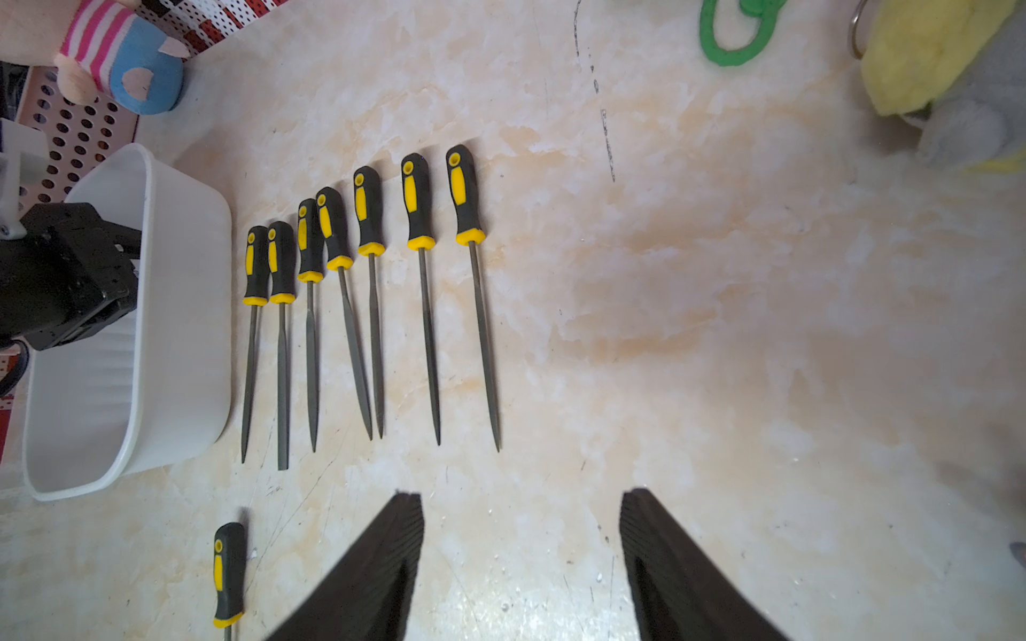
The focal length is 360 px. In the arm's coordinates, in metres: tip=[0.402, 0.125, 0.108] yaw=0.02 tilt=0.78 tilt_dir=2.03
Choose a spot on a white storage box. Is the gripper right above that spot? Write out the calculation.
White storage box: pixel (140, 408)
Spot straight below the gripper: (591, 466)
Gap right in the image ≈ -0.278 m
Gap up in the image ≈ 0.024 m
Image right, in the arm's axes = (cos(yaw), sin(yaw)) = (cos(0.02), sin(0.02)) = (1.000, 0.020)
Image up, in the arm's axes = (-sin(yaw), cos(yaw)) = (-0.020, 1.000)
Move = gap right × image right + gap up × image up = -0.278 × (1.000, 0.020) + 0.024 × (-0.020, 1.000) = (-0.278, 0.018) m
Goal = tip + move = (0.402, 0.125) + (-0.278, 0.018) = (0.124, 0.143) m
Length of the move = √((-0.278)² + 0.018²) = 0.279 m
Lined up (within 0.02 m)? 0.279 ≥ 0.02, so no
